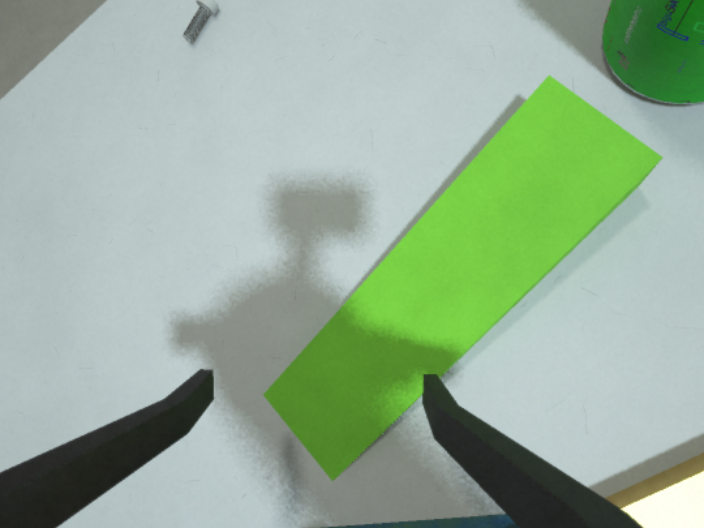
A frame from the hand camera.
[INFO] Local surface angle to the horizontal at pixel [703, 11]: 90°
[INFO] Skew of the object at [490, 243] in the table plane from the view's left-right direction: 43°
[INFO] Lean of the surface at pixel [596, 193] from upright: 81°
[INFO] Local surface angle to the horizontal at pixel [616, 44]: 90°
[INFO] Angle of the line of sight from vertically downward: 20°
